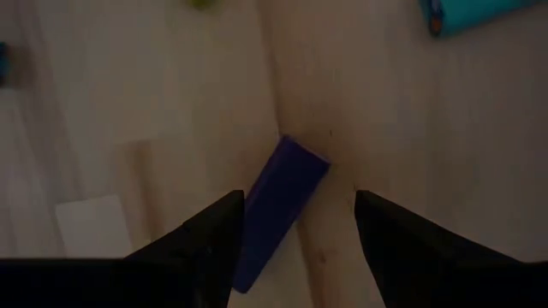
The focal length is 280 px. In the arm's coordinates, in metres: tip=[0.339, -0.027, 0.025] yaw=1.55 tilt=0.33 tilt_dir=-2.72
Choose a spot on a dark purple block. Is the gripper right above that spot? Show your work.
Dark purple block: pixel (278, 205)
Spot straight below the gripper: (303, 195)
Error right in the image ~ -0.012 m
Error up in the image ~ -0.005 m
Image right, in the arm's axes = (cos(yaw), sin(yaw)) = (cos(1.55), sin(1.55)) = (0.021, 1.000)
Image up, in the arm's axes = (-sin(yaw), cos(yaw)) = (-1.000, 0.021)
Move = error right * image right + error up * image up = -0.012 * (0.021, 1.000) + (-0.005) * (-1.000, 0.021) = (0.005, -0.012) m
New position = tip + move = (0.339, -0.027) + (0.005, -0.012) = (0.344, -0.039) m
Distance to move = sqrt(0.005**2 + (-0.012)**2) = 0.013 m
Lined up (within 0.02 m)? 0.013 < 0.02, so yes
